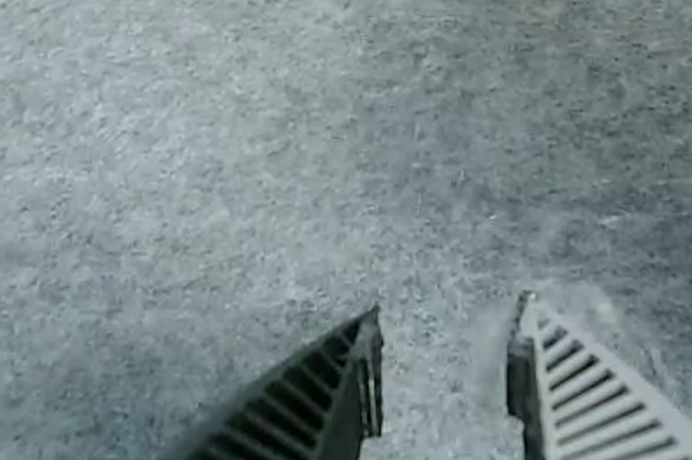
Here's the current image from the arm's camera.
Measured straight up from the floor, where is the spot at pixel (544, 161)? 0.0 centimetres
